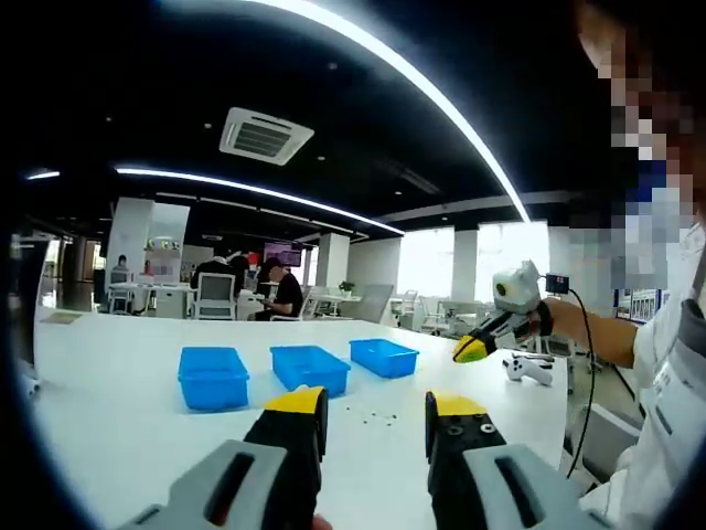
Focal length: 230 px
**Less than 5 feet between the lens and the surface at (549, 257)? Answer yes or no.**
No.

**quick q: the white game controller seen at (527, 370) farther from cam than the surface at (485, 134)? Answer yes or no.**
No.

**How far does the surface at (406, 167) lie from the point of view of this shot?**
9.4 feet.

